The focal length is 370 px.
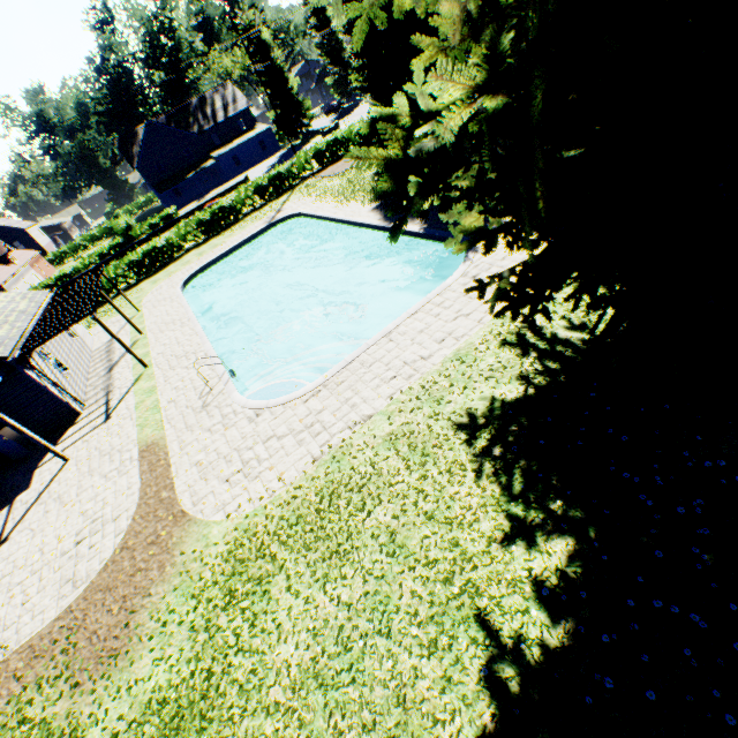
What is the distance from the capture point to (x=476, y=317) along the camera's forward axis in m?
10.2

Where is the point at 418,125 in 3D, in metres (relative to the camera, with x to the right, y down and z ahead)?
(0.67, -3.32, 5.02)

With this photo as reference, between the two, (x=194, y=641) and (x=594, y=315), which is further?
(x=594, y=315)

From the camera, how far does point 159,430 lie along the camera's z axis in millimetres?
12586

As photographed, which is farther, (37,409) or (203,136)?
(203,136)

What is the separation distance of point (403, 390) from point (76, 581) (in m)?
9.20

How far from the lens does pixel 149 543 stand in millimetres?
8922

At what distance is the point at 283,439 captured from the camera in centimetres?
971

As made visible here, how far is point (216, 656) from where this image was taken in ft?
20.9

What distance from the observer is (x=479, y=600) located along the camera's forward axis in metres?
5.46

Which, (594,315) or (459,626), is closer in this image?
(459,626)

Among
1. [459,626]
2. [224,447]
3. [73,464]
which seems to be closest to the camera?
[459,626]

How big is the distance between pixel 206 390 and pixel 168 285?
16.6m

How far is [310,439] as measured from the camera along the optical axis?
930 cm

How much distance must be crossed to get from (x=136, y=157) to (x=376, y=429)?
68445 mm

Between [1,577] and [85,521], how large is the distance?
8.34ft

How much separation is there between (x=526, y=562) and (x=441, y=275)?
13130 millimetres

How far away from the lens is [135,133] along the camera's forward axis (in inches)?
2274

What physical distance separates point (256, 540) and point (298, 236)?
2463 centimetres

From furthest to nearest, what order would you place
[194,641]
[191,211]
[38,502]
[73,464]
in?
[191,211] → [73,464] → [38,502] → [194,641]

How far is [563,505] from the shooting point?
5.96 metres

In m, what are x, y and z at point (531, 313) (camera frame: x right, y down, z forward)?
(3.20, -1.10, 7.29)

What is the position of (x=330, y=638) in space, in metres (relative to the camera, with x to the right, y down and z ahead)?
(-0.62, 4.31, 5.90)
